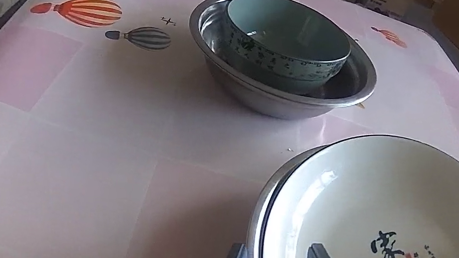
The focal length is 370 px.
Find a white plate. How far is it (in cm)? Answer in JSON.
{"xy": [380, 199], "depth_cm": 21.6}
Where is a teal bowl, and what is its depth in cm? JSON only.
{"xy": [280, 25], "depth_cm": 34.8}
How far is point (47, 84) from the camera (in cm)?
24.6
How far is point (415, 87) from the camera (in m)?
0.444
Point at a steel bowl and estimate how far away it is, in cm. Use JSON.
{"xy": [352, 84], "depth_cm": 31.6}
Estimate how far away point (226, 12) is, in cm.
28.6
